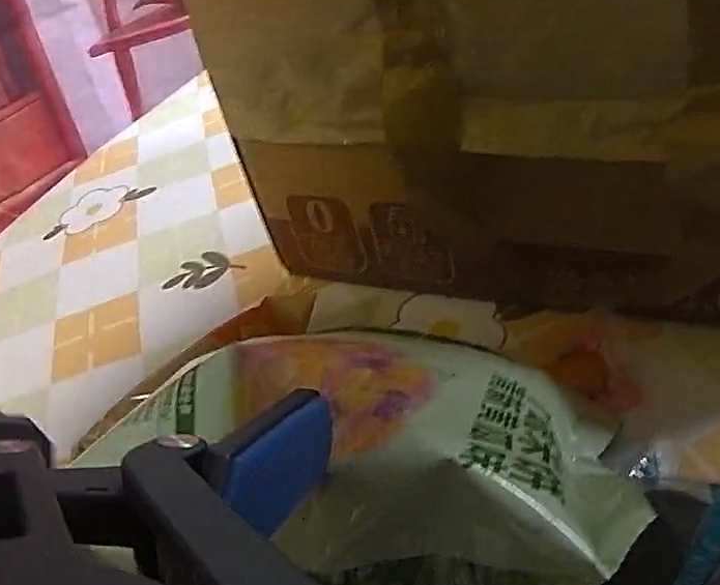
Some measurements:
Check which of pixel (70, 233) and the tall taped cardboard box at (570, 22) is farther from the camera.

pixel (70, 233)

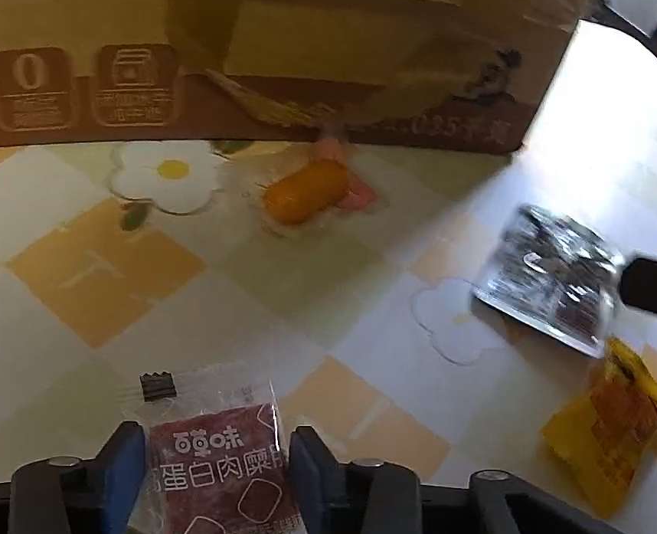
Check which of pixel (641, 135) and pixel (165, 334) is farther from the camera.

pixel (641, 135)

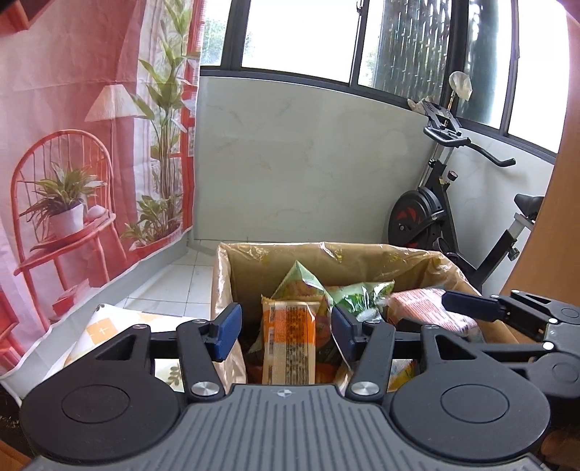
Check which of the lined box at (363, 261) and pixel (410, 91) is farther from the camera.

pixel (410, 91)

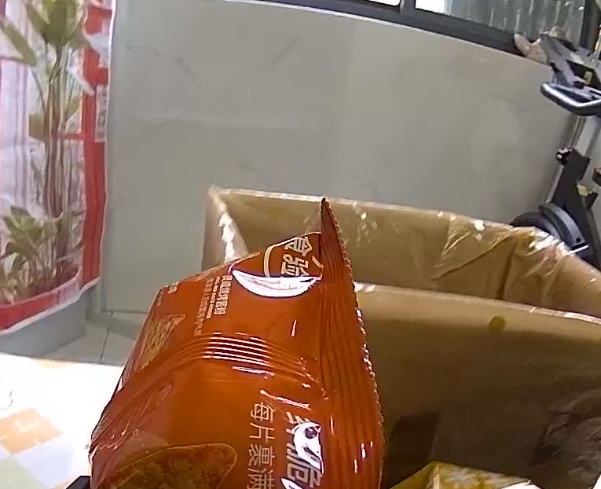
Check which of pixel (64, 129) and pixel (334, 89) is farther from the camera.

pixel (334, 89)

